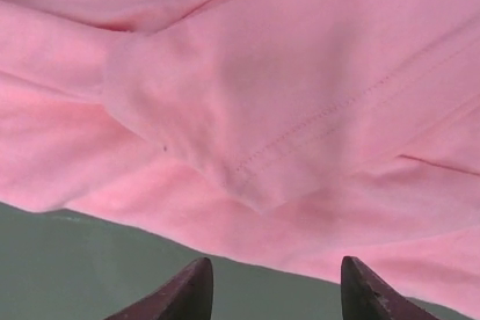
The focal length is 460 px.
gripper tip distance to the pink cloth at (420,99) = 8.3 cm.
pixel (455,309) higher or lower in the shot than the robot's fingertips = Lower.
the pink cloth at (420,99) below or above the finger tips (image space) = Above.
